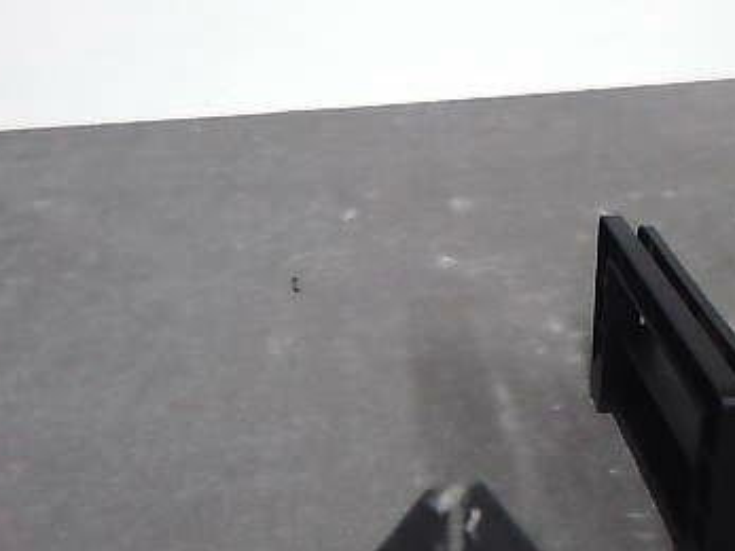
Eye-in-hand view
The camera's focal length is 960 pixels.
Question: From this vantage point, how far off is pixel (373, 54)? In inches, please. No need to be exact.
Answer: Maybe 28 in.

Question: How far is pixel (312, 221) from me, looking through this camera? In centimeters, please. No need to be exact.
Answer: Around 55 cm.

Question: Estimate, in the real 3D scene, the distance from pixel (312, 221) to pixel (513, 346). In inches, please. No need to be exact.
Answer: Around 7 in, point to point.

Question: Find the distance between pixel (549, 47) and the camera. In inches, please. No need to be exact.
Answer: About 28 in.

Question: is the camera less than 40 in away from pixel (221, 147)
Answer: yep

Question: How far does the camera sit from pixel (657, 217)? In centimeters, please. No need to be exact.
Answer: The camera is 52 cm from pixel (657, 217).

